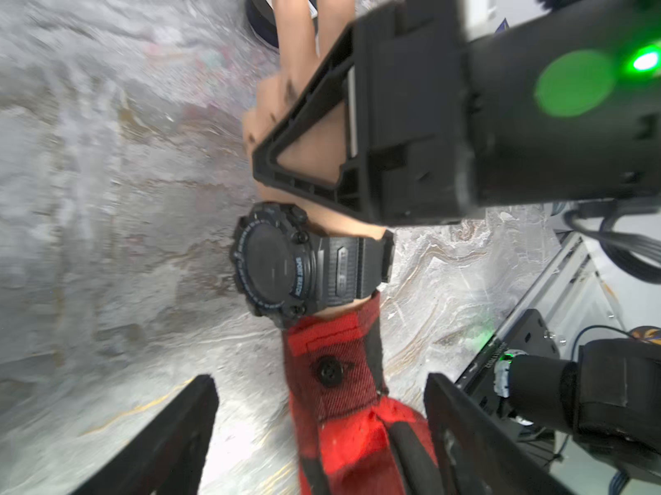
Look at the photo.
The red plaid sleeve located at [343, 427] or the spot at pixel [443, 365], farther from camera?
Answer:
The spot at pixel [443, 365] is further away.
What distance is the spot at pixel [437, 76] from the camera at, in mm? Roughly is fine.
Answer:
The camera is 87 mm from the spot at pixel [437, 76].
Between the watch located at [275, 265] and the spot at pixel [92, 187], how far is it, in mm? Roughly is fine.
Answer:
It's about 150 mm.
